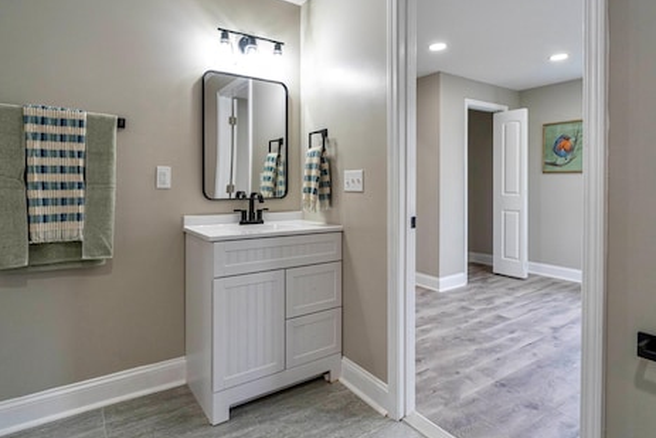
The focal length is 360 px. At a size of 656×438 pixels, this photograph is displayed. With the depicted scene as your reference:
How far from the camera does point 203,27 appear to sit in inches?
84.8

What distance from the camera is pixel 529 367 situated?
2.45 m

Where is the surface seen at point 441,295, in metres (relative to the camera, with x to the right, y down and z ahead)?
(1.20, 0.81, 4.02)

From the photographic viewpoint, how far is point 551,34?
3.08m

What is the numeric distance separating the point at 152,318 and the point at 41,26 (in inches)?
64.2

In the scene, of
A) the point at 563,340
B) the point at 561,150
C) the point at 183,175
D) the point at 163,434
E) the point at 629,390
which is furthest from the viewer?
the point at 561,150

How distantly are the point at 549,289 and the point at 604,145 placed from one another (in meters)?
3.65

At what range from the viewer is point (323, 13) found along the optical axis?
2332 mm

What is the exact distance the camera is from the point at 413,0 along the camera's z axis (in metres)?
1.84

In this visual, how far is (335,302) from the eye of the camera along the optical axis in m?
2.25

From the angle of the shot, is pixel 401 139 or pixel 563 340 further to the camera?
pixel 563 340

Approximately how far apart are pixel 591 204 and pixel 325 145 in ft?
4.99

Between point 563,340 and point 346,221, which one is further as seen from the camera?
point 563,340

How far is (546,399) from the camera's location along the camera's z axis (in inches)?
83.4

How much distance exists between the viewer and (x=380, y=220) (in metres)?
1.99

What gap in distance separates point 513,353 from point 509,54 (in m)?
2.75

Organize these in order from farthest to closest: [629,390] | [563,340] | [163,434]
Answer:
1. [563,340]
2. [163,434]
3. [629,390]

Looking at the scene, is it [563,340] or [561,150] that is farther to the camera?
[561,150]

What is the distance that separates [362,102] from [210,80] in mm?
947

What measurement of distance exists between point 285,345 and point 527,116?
426 centimetres

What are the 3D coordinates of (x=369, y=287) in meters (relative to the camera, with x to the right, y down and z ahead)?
(0.23, 0.38, 2.09)

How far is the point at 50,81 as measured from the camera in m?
1.75

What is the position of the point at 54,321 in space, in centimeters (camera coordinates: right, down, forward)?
(-139, 51, 183)
